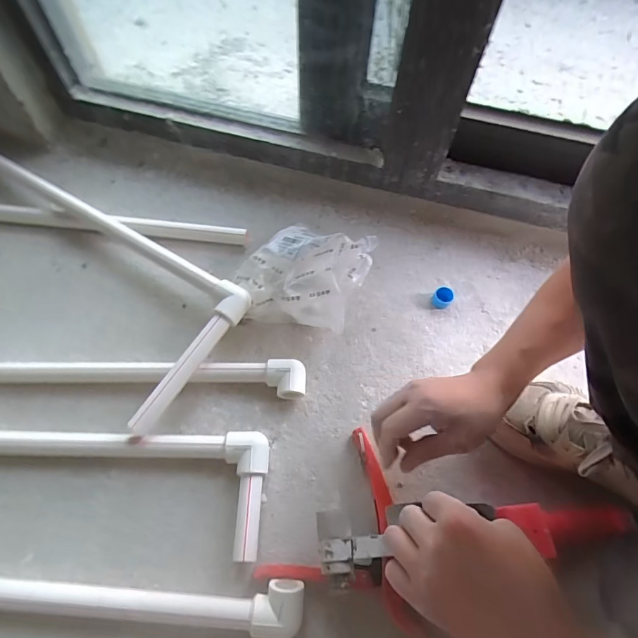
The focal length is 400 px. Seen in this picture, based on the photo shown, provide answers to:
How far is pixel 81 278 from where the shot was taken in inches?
23.89

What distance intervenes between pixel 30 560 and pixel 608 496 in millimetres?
649

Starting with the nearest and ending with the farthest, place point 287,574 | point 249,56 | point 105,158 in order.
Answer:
point 287,574, point 105,158, point 249,56

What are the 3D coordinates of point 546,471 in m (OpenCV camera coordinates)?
(0.274, 0.184, 0.482)

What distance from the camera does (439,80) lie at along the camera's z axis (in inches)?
19.47

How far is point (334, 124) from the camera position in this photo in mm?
615

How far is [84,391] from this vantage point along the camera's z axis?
52.1 cm

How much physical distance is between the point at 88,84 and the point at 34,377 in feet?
1.705

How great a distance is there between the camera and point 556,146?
0.576 metres

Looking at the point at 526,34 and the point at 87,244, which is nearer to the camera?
the point at 526,34

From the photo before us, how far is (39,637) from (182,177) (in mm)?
666

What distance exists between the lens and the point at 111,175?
0.707m

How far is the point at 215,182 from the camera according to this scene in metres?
0.727

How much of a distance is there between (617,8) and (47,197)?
31.77 inches

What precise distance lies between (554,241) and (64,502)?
0.780 m

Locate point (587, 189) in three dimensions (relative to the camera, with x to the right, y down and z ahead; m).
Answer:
(0.134, -0.064, 0.199)

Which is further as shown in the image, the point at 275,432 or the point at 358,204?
the point at 358,204

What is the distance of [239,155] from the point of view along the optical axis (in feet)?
2.253

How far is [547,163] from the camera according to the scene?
23.49 inches

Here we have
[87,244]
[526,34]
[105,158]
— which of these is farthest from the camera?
[105,158]

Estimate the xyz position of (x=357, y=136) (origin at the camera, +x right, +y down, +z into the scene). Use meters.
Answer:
(0.060, -0.284, 0.621)

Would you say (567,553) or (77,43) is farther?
(77,43)

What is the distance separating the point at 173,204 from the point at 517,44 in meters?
0.560
